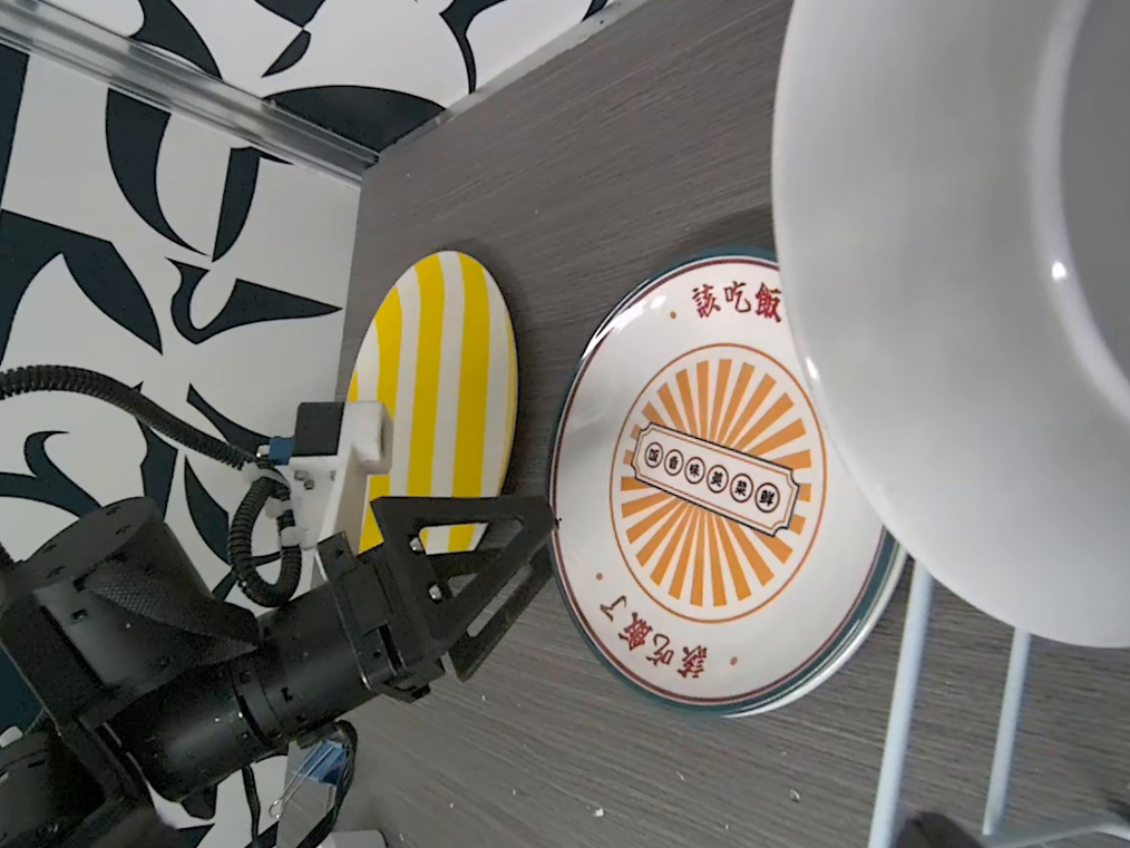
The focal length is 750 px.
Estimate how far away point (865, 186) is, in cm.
14.0
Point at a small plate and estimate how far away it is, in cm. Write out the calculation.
Position in the image: (724, 549)
Edge pixels: (618, 308), (787, 701)
Apparent size = √((787 - 618)² + (701 - 308)²) = 428 px
True size ≈ 20.5 cm
Depth = focal length · true size / apparent size = 750 · 20.5 / 428 = 35.9 cm
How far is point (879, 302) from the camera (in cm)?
14.2
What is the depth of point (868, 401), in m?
0.147
